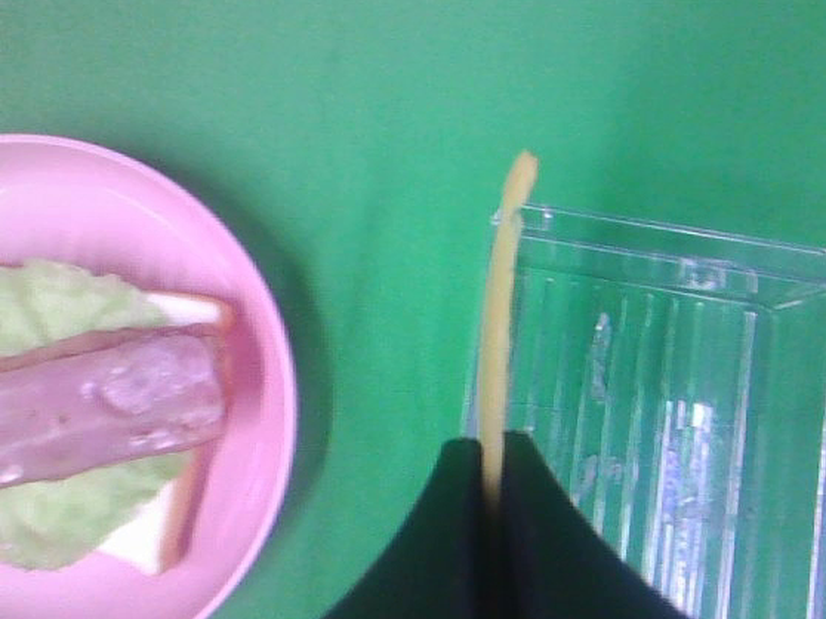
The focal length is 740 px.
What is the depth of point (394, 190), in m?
0.32
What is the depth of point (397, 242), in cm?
32.0
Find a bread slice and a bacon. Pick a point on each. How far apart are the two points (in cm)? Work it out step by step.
Bread slice: pixel (150, 539), depth ≈ 28.5 cm
Bacon: pixel (93, 399), depth ≈ 27.8 cm
Offset across the image ≈ 5.8 cm
Depth offset = 28.5 - 27.8 = 0.7 cm
Total distance = √(offset across the image² + depth offset²) = √(5.8² + 0.7²) = 5.8 cm
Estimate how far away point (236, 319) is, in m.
0.30
